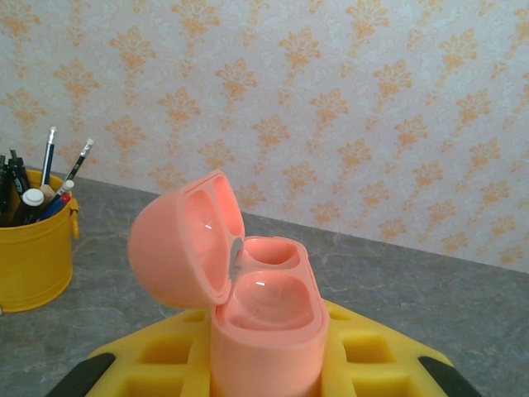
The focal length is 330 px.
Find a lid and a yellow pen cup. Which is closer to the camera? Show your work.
Lid: at (186, 236), depth ≈ 5.8 cm
Yellow pen cup: at (35, 250), depth ≈ 30.1 cm
Depths: 5.8 < 30.1
Answer: lid
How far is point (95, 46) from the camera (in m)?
0.427
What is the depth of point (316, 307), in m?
0.065
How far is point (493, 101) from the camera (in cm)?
49.1
